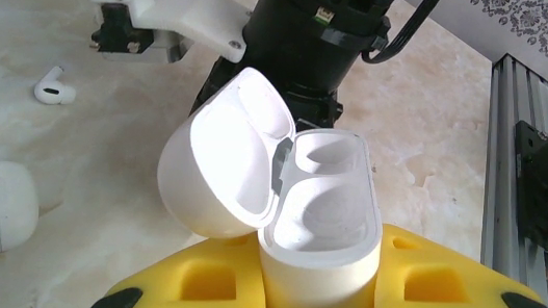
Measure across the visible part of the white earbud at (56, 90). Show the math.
Physical size ≈ 2.2 cm
Edge pixels: (43, 78), (69, 103)
Apparent size = √((69 − 43)² + (103 − 78)²) = 36 px
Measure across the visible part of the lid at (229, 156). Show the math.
Physical size ≈ 2.2 cm
Edge pixels: (190, 117), (277, 204)
Apparent size = √((277 − 190)² + (204 − 117)²) = 123 px
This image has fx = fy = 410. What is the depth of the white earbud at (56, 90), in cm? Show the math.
Depth = focal length × physical size / apparent size = 410 × 2.2 / 36 = 25.1 cm
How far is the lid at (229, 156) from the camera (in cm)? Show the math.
Depth = focal length × physical size / apparent size = 410 × 2.2 / 123 = 7.3 cm
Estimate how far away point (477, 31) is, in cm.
72.1
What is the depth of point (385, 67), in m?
0.488
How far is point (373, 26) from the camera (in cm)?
18.7
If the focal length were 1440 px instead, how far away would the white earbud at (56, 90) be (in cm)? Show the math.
Depth = focal length × physical size / apparent size = 1440 × 2.2 / 36 = 88.0 cm
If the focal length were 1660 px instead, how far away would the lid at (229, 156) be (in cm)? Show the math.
Depth = focal length × physical size / apparent size = 1660 × 2.2 / 123 = 29.7 cm
